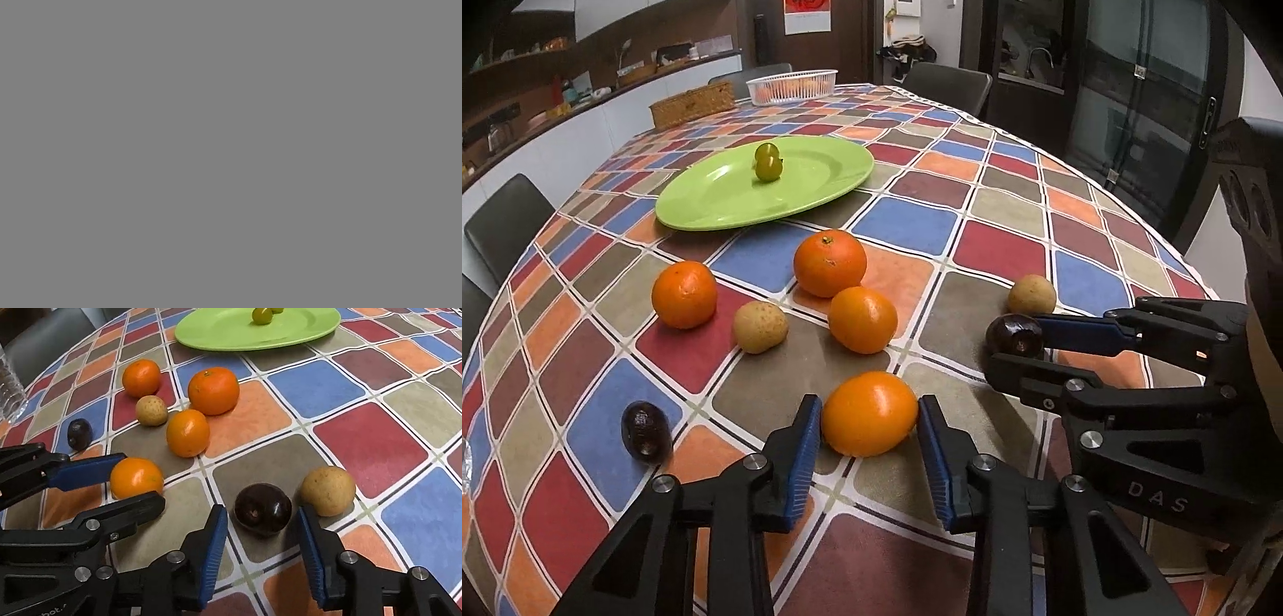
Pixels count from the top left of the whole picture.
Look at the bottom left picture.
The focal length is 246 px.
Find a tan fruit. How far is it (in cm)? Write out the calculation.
Location: (328, 491)
Opposite edges: (302, 500), (355, 482)
Size in the image = √((355 − 302)² + (500 − 482)²) = 56 px
Physical size ≈ 2.8 cm
Distance from the camera = focal length × physical size ÷ size in the image = 246 × 2.8 ÷ 56 = 12.3 cm
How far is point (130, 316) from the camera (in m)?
0.470
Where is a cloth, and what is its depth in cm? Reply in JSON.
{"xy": [417, 409], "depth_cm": 17.8}
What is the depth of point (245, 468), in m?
0.154
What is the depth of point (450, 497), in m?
0.123
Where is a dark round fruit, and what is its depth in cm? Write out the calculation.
Location: (263, 509)
Opposite edges: (236, 496), (288, 522)
Size in the image = √((288 − 236)² + (522 − 496)²) = 58 px
Physical size ≈ 2.8 cm
Distance from the camera = focal length × physical size ÷ size in the image = 246 × 2.8 ÷ 58 = 11.9 cm
